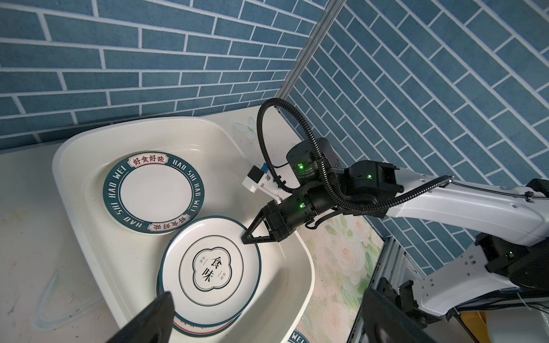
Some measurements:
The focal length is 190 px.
I'd like the distance from the camera to the spot at pixel column 301, row 15.
A: 11.1in
B: 23.1in
C: 48.2in
Answer:
B
Compute the depth of the spot at pixel column 277, row 45 in camera coordinates.
A: 6.2in
B: 24.3in
C: 12.3in
D: 48.1in
Answer:
B
what is distance of the spot at pixel column 216, row 262 to the camera
A: 9.5in
B: 5.8in
C: 15.5in
Answer:
C
Give the depth of the spot at pixel column 194, row 32 relative to the camera.
A: 30.6in
B: 16.2in
C: 8.6in
Answer:
B
The spot at pixel column 424, row 110 is it farther from camera than the spot at pixel column 385, row 254?
A: Yes
B: No
Answer:
B
Determine the distance from the spot at pixel column 216, row 262 to the spot at pixel column 277, row 45.
A: 51.0in
B: 24.7in
Answer:
B
How far from the camera would you say the spot at pixel column 91, row 298 is?
A: 11.9in
B: 6.5in
C: 39.0in
D: 21.5in
Answer:
A
